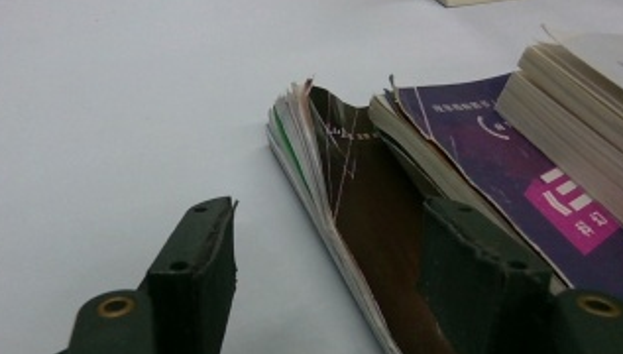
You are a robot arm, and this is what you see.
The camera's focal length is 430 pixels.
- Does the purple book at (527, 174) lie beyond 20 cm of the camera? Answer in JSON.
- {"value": false}
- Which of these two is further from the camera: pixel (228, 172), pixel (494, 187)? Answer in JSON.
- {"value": "pixel (228, 172)"}
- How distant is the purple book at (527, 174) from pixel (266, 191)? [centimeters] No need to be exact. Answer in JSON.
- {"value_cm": 9}
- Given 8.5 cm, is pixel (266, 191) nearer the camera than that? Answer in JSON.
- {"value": false}
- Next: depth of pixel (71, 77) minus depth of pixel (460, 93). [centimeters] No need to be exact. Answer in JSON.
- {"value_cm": 4}
